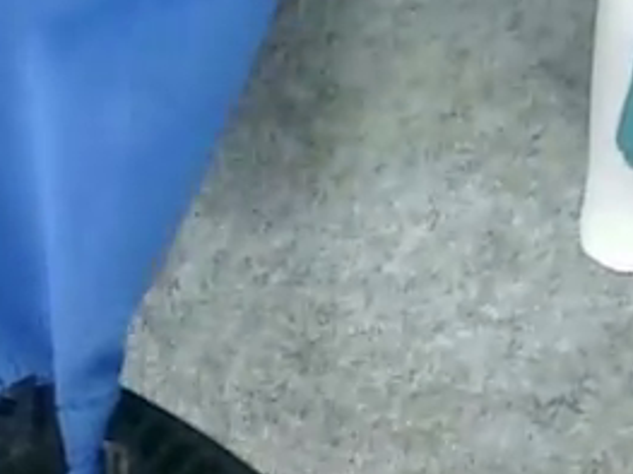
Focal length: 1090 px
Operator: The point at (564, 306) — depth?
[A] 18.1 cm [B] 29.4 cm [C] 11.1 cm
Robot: A
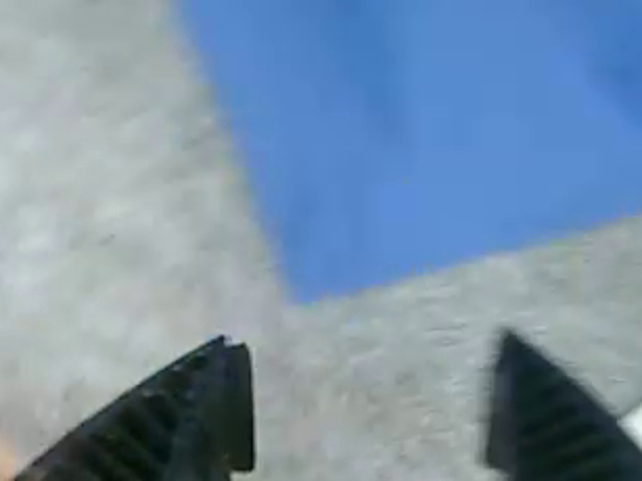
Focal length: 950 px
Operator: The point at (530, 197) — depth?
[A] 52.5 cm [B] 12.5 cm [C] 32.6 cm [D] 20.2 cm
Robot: D
